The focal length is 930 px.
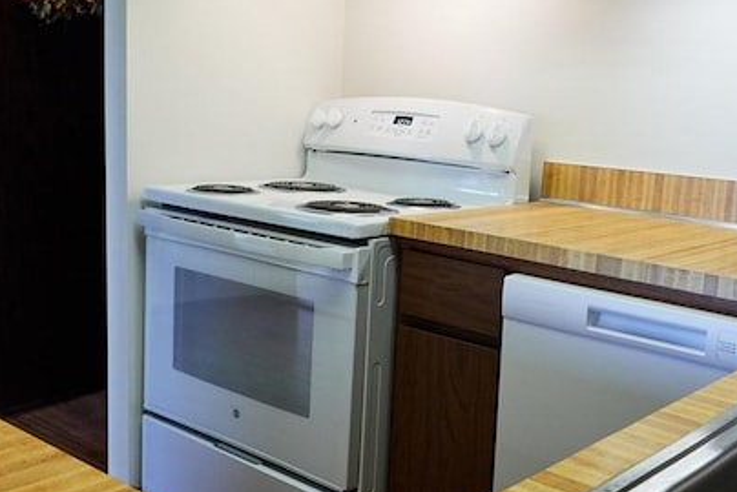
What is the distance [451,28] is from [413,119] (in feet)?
1.01

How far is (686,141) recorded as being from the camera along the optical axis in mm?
2223

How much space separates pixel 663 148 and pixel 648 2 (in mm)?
361

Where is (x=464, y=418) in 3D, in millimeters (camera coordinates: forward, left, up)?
(1995, -206, -370)

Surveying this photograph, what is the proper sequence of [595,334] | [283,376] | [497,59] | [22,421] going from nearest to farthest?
[595,334] → [283,376] → [497,59] → [22,421]

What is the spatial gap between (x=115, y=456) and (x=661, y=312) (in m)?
1.63

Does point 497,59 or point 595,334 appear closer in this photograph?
point 595,334

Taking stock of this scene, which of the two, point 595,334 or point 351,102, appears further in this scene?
point 351,102

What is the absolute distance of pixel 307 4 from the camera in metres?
2.82

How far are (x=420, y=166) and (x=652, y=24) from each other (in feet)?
2.33

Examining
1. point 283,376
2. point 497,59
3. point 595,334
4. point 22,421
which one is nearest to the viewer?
point 595,334

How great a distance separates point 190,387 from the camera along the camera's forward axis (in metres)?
2.39

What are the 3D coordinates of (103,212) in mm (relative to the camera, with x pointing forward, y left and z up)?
(3479, 982, 126)

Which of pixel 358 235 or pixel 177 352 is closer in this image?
pixel 358 235

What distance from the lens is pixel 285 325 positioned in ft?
7.10

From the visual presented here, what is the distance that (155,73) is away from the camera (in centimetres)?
243

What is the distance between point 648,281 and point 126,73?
4.66 feet

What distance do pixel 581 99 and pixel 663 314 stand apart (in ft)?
3.03

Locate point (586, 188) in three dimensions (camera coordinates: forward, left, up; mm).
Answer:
(2397, -568, 150)

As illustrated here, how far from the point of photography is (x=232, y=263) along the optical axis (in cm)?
224

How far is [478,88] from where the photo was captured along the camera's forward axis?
2631 millimetres

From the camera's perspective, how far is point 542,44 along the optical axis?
2.47 metres

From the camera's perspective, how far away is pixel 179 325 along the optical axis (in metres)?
2.42
